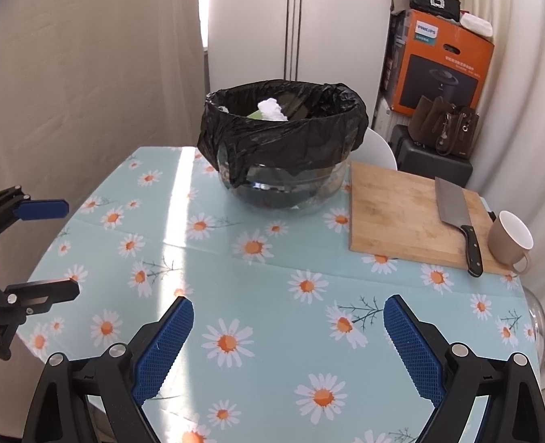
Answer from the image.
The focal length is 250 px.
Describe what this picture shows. Robot grippers reach over a table with a light blue flowered cloth, which holds a bin lined with a black bag, a wooden cutting board with a cleaver, and a mug.
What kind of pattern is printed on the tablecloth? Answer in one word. Floral
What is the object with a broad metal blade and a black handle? A cleaver
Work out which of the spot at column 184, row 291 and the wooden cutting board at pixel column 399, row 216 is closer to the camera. the spot at column 184, row 291
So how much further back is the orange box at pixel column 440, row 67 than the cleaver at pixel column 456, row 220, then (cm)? approximately 35.7 cm
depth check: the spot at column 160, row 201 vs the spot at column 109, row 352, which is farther the spot at column 160, row 201
